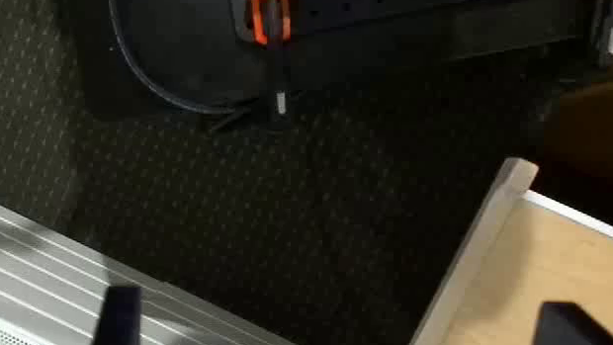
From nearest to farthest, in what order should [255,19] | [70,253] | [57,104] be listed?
[255,19] < [70,253] < [57,104]

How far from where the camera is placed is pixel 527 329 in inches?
25.33

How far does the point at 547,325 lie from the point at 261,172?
1.24 meters

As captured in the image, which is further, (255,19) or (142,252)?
(142,252)

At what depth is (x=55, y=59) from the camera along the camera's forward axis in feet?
4.49

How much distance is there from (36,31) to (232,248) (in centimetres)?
56.3

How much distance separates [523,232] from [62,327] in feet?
1.82

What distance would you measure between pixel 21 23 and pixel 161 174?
394 millimetres

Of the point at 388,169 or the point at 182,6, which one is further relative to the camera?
the point at 388,169

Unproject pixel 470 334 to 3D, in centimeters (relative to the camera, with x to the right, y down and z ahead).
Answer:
(14.1, 14.2, 64.4)

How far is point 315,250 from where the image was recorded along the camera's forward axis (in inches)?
54.87

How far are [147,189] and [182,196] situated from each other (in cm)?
7.0

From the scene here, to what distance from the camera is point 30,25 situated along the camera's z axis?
4.476 ft

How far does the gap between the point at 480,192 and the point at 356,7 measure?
87.5 cm

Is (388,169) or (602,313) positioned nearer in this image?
(602,313)

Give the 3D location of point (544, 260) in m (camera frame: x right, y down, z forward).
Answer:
(0.199, 0.076, 0.640)

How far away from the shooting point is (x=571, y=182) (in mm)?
1375

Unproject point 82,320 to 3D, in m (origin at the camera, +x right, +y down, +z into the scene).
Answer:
(-0.299, 0.198, 0.930)

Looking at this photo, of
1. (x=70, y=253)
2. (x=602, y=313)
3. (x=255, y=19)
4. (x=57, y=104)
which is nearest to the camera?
(x=255, y=19)

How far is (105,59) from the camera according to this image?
23.97 inches

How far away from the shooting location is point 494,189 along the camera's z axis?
0.66 m

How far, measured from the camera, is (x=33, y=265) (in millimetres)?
1061

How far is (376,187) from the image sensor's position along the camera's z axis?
4.554 ft
